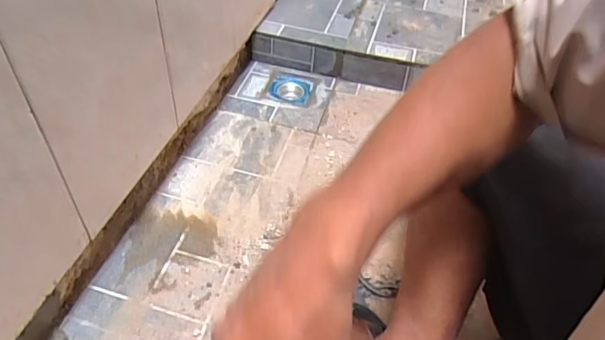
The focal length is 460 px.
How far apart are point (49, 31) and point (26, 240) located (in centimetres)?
23.7

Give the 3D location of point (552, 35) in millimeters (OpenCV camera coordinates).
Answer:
(163, -88, 304)

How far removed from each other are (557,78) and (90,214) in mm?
571

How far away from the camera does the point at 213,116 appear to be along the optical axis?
97.0 centimetres

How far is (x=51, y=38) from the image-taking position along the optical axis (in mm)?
474

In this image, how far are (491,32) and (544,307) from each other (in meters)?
0.319

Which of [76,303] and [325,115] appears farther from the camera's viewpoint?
[325,115]

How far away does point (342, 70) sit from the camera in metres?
1.083

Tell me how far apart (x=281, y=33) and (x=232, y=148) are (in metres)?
0.345

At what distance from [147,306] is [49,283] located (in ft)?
0.474

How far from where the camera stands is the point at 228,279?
0.717m

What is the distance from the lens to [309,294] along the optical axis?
0.280 meters

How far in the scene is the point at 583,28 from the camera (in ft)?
0.922

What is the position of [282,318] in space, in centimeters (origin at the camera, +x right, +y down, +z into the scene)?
(-1.2, 8.9, 28.3)

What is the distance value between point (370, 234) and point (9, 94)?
0.376 m

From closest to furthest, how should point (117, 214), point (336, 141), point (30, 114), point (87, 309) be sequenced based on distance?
point (30, 114) → point (87, 309) → point (117, 214) → point (336, 141)

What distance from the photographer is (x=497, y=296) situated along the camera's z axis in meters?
0.519

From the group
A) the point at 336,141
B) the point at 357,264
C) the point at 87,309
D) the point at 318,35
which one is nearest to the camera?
the point at 357,264

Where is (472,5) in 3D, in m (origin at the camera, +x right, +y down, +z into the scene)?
(0.470, -0.456, 1.283)

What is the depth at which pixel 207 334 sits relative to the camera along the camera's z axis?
655mm

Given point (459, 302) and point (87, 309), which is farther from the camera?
point (87, 309)

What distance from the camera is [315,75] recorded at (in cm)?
110.1

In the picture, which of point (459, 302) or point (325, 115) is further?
point (325, 115)
